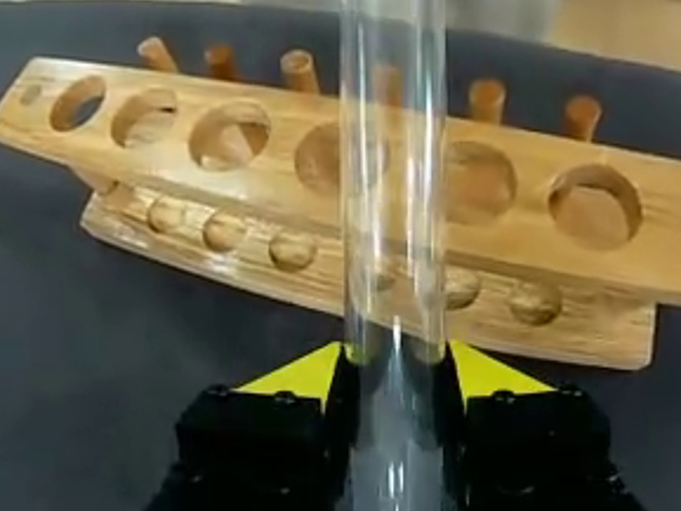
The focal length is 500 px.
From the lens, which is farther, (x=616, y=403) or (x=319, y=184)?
(x=616, y=403)

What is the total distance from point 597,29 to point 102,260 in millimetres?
1383

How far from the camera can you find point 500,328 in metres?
0.163

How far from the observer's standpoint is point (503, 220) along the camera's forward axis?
3.95 inches

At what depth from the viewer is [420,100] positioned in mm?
94

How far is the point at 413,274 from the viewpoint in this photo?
96 mm

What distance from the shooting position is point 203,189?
0.383 ft

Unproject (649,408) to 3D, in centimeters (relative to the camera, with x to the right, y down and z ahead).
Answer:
(10.9, 6.2, 15.2)

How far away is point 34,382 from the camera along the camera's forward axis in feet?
0.639

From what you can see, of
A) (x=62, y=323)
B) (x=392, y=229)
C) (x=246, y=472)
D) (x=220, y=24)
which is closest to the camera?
(x=246, y=472)

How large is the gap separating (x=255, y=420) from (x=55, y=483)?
0.165 meters

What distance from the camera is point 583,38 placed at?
44.81 inches

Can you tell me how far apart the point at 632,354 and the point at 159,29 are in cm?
29.6

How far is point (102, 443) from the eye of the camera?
0.594 feet

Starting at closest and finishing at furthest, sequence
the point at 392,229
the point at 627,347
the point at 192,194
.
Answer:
the point at 392,229 < the point at 192,194 < the point at 627,347

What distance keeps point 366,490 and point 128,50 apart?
0.892ft

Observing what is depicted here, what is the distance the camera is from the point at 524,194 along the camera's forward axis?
10.1cm

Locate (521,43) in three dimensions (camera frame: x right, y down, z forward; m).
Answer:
(0.091, -0.106, 0.223)

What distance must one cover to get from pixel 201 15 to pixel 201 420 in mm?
256

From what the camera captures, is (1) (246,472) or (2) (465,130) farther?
(2) (465,130)

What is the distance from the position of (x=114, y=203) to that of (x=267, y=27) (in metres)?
0.129

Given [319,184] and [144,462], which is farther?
[144,462]

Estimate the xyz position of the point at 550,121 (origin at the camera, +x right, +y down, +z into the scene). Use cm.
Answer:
(9.4, -5.9, 20.4)
